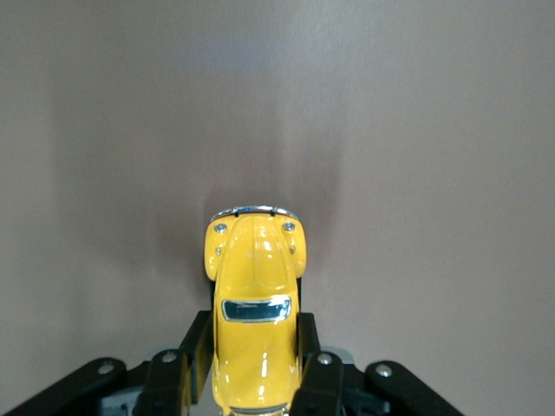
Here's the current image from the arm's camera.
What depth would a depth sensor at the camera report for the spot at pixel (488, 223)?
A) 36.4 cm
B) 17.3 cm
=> B
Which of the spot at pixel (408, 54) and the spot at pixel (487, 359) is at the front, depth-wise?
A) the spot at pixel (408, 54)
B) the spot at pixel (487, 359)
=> A
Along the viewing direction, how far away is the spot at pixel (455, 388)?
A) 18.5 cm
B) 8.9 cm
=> A
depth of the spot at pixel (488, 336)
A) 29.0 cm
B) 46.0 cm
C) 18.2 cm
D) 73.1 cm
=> C
